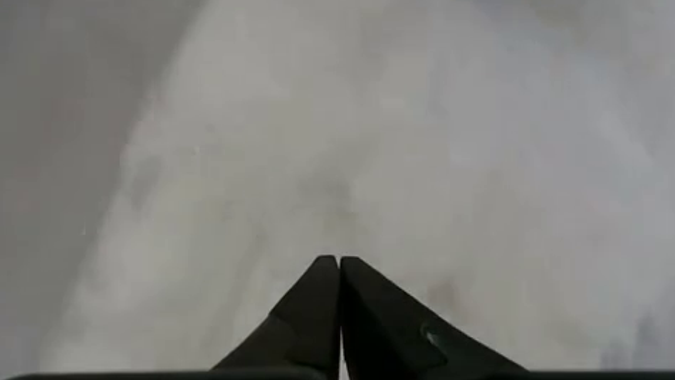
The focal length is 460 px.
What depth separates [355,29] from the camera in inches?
10.18

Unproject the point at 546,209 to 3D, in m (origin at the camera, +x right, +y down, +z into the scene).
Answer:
(0.100, 0.010, 0.232)

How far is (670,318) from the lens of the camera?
22.1cm

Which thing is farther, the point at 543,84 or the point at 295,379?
the point at 543,84

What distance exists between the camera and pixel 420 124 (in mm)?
242

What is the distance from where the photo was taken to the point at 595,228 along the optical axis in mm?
232

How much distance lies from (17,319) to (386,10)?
0.245 m

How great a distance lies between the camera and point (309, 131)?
23.6 cm

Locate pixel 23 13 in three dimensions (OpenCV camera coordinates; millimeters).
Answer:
(-179, -101, 248)

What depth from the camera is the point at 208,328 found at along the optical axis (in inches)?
7.88

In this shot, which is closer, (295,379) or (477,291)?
(295,379)

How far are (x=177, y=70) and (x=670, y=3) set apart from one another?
282 millimetres

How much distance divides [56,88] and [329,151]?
15.0 cm

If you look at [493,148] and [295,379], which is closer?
[295,379]

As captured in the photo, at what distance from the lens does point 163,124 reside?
23.1 centimetres

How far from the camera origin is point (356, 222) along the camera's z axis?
0.729ft

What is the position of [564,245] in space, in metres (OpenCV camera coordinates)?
(0.107, 0.026, 0.227)

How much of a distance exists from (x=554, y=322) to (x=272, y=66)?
0.186 m

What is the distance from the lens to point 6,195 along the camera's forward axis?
0.213 meters

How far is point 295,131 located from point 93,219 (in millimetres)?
108

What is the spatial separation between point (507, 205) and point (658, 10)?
0.156 metres
